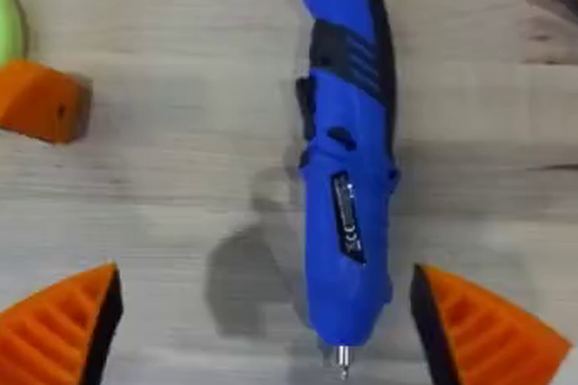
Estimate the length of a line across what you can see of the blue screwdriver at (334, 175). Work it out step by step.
Real size ≈ 5.3 cm
Endpoints: (301, 176), (397, 175)
Size in the image = √((397 - 301)² + (176 - 175)²) = 96 px
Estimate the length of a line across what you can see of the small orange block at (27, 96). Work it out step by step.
Real size ≈ 3.8 cm
Endpoints: (18, 131), (36, 63)
Size in the image = √((36 - 18)² + (131 - 63)²) = 70 px
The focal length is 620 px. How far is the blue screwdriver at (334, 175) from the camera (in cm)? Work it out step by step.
Distance = focal length · real size / size in the image = 620 · 5.3 / 96 = 34.2 cm
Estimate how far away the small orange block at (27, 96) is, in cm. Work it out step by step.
Distance = focal length · real size / size in the image = 620 · 3.8 / 70 = 33.7 cm
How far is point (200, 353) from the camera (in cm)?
38.5
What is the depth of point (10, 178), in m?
0.383
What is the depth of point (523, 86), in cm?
35.9
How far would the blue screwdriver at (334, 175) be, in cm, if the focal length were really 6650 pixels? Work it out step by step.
Distance = focal length · real size / size in the image = 6650 · 5.3 / 96 = 367.1 cm
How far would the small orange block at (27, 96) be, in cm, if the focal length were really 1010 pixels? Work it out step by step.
Distance = focal length · real size / size in the image = 1010 · 3.8 / 70 = 54.8 cm
